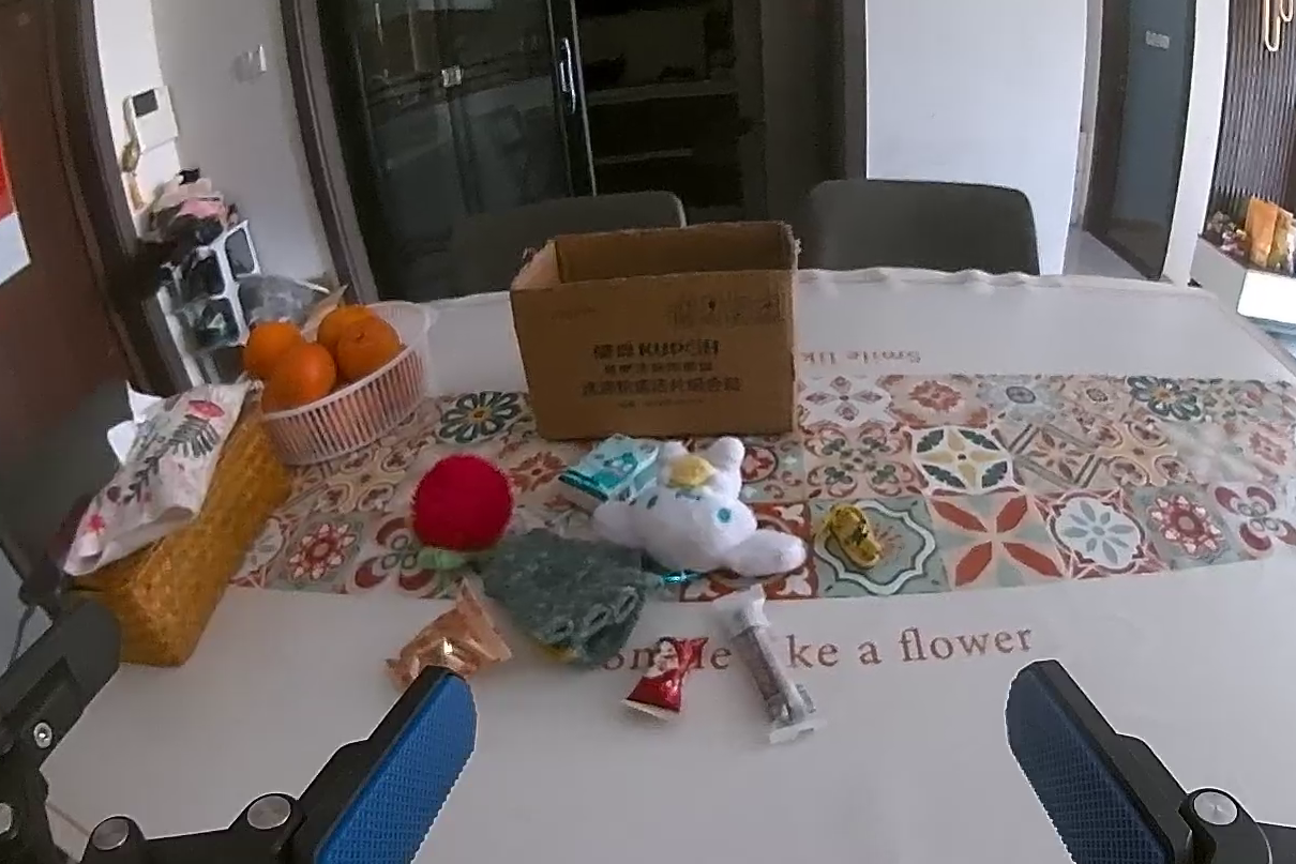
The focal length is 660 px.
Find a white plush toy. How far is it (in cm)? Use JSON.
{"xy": [690, 518], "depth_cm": 42.6}
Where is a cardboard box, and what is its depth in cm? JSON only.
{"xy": [666, 330], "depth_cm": 51.1}
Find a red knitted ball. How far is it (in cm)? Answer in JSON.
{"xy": [464, 503], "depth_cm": 43.7}
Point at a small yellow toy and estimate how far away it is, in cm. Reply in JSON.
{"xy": [845, 523], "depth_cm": 46.2}
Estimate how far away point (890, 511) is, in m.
0.494
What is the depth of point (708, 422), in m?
0.567
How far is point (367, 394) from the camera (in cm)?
58.0
